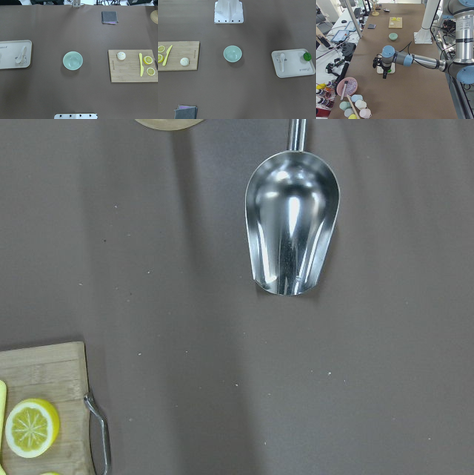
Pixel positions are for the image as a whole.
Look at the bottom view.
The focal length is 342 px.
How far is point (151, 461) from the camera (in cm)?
38.5
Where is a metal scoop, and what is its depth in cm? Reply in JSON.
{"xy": [291, 223], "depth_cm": 36.4}
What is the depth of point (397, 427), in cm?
36.1
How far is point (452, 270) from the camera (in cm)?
36.7
